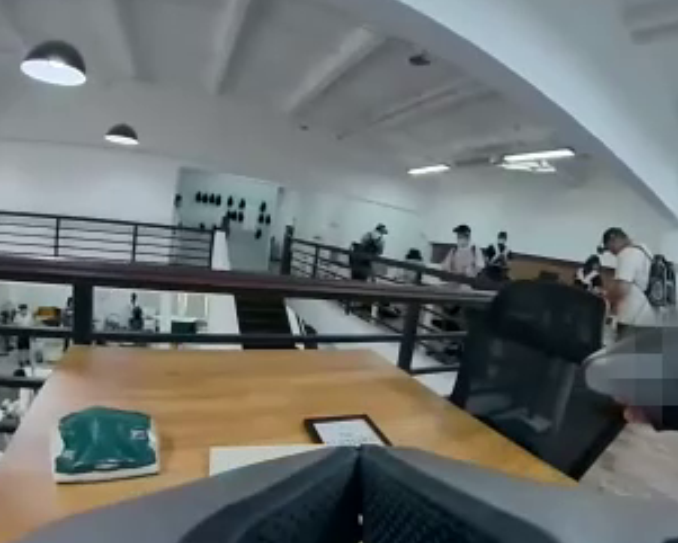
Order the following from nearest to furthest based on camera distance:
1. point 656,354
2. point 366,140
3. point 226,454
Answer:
1. point 656,354
2. point 226,454
3. point 366,140

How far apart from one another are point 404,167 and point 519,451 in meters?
6.338

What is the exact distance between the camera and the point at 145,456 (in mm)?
447

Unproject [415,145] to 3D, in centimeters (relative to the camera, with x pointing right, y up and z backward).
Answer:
(144.1, 242.2, -618.7)

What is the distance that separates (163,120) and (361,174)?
145.11 inches

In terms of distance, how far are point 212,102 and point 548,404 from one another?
6.463 meters

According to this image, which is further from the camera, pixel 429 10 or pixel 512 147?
pixel 512 147

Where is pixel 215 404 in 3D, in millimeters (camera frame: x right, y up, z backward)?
(-278, -294, -705)

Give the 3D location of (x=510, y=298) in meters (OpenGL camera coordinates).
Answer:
(0.468, -0.072, -0.861)

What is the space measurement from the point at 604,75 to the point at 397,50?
239.3cm

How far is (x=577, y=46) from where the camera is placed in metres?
1.798

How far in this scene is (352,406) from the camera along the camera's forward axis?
798 mm

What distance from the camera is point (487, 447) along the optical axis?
26.44 inches

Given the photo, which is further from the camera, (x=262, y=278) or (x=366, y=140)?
(x=366, y=140)

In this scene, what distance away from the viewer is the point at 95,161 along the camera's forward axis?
5.161m

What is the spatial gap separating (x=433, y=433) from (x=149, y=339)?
3.003 ft

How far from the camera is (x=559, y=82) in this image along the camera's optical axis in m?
1.700

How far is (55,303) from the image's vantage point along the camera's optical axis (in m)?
4.612

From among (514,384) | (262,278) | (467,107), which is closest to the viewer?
(514,384)

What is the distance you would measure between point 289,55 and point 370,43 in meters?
1.323

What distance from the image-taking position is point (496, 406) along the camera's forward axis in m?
0.819

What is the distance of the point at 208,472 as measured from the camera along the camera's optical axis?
0.489 m

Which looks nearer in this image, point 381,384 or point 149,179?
point 381,384
